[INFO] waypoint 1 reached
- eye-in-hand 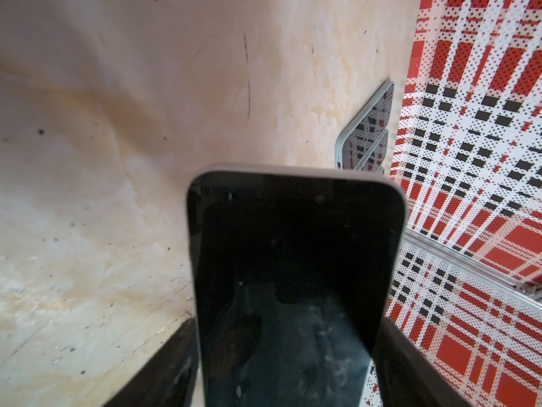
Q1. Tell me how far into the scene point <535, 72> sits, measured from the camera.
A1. about 32.4 cm

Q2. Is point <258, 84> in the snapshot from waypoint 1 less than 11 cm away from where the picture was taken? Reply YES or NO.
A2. NO

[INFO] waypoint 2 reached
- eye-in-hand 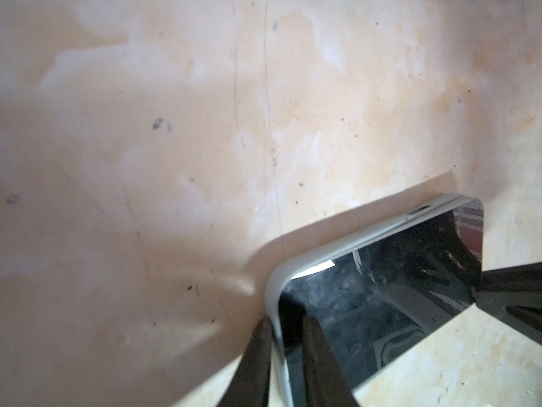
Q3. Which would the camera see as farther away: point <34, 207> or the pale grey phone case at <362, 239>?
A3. the pale grey phone case at <362, 239>

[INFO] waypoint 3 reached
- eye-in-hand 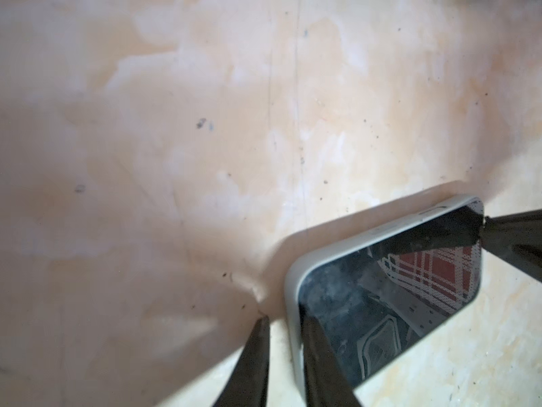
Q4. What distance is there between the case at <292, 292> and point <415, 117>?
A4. about 11.3 cm

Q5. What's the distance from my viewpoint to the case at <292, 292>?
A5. about 9.6 cm

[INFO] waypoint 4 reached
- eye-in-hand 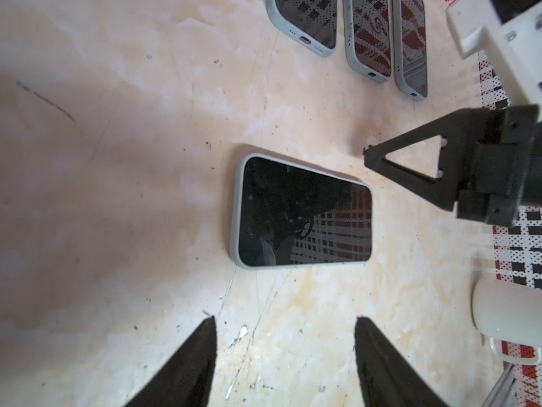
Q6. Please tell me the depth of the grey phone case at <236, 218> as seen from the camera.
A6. about 15.2 cm

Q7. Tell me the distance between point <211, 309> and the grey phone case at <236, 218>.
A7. about 5.5 cm

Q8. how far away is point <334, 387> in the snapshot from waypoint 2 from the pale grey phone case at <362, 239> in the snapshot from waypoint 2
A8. about 6.1 cm

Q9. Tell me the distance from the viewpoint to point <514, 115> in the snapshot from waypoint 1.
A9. about 37.6 cm

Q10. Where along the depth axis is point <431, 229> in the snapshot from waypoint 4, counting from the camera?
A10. about 31.4 cm

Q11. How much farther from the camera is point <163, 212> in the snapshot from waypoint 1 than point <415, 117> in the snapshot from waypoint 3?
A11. 2.5 cm

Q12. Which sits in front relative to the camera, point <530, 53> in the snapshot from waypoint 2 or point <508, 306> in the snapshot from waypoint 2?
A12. point <508, 306> in the snapshot from waypoint 2

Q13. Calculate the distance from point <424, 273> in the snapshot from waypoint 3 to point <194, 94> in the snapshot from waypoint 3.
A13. about 14.5 cm

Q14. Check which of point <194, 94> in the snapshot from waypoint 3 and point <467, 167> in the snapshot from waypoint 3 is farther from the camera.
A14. point <467, 167> in the snapshot from waypoint 3

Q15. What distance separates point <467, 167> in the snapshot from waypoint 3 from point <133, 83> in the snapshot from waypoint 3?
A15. about 19.6 cm

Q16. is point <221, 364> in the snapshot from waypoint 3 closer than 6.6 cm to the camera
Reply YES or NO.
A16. NO

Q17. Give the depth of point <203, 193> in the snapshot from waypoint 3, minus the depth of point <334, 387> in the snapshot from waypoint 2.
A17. 2.7 cm

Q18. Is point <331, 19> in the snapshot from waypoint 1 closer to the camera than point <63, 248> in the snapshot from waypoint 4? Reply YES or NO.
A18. NO

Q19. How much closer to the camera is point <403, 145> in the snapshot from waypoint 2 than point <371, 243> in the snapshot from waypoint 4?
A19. 10.0 cm

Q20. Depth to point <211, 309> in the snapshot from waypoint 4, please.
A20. about 14.7 cm

